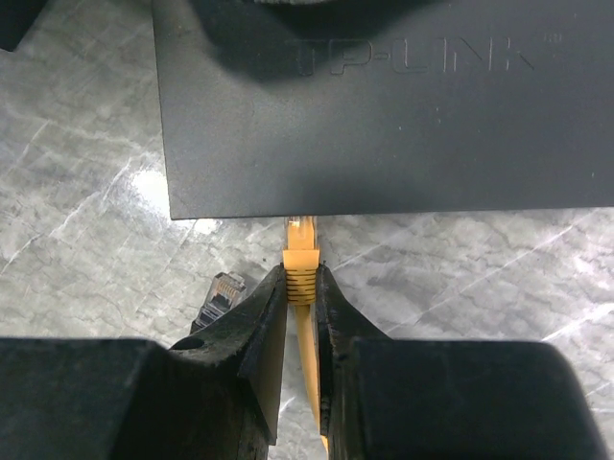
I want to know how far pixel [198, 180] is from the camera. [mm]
125 mm
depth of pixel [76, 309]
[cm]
15.5 cm
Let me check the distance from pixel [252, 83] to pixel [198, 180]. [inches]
1.4 in
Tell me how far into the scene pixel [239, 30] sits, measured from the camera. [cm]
11.6 cm
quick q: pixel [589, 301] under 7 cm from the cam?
No
